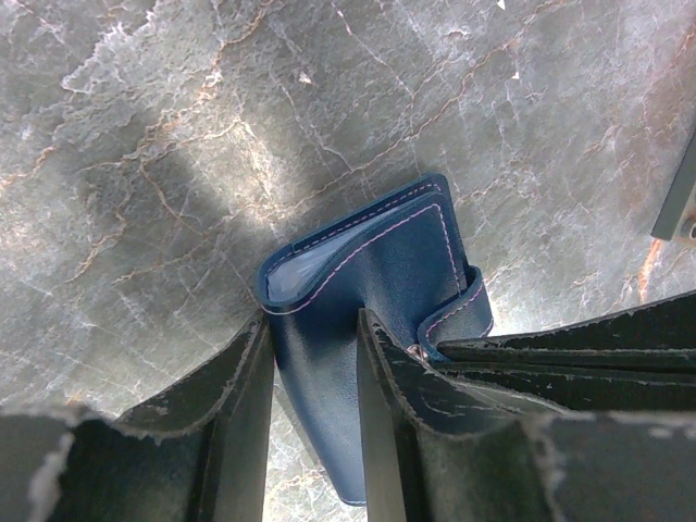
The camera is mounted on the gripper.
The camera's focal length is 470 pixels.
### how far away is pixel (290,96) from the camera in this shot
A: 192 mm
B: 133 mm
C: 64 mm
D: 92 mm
B

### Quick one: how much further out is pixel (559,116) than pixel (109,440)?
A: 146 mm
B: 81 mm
A

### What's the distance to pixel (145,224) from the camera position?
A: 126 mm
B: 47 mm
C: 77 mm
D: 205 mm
A

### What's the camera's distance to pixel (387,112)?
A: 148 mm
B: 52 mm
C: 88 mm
A

